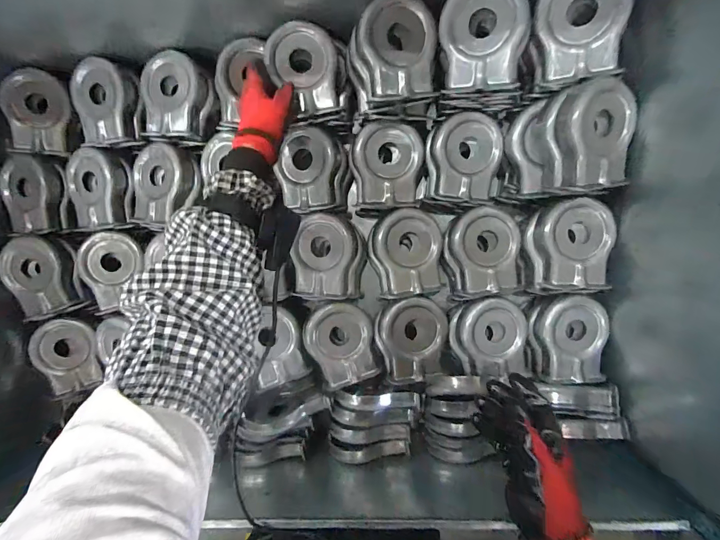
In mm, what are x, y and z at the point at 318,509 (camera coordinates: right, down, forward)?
(-59, 338, 526)

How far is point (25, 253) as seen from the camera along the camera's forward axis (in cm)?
55.6

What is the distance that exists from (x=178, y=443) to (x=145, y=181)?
481 millimetres

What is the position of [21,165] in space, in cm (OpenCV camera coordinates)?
(-51.8, -16.0, 55.5)

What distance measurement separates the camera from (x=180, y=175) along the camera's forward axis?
0.541m

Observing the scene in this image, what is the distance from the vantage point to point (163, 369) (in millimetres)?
248

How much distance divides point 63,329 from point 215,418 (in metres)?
0.511

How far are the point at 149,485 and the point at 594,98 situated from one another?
1.743 feet

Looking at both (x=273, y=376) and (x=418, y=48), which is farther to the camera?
(x=273, y=376)

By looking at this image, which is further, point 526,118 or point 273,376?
point 273,376

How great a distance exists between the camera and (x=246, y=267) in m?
0.364

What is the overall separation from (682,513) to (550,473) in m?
0.248

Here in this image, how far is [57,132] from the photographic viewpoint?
571 mm

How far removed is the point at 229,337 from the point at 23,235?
47.1 centimetres

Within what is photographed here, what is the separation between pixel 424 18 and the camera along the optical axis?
17.69 inches

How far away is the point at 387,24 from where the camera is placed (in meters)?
0.445

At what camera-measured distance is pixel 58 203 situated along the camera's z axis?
0.569 metres

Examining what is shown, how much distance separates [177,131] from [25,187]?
25.6 centimetres

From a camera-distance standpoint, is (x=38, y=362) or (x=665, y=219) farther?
(x=38, y=362)

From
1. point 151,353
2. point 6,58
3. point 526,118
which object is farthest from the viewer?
point 6,58

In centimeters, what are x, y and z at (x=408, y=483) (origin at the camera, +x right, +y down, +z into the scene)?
(6.6, 29.6, 51.7)

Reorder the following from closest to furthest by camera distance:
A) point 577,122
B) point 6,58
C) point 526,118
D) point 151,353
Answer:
1. point 151,353
2. point 577,122
3. point 526,118
4. point 6,58

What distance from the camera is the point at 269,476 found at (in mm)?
534
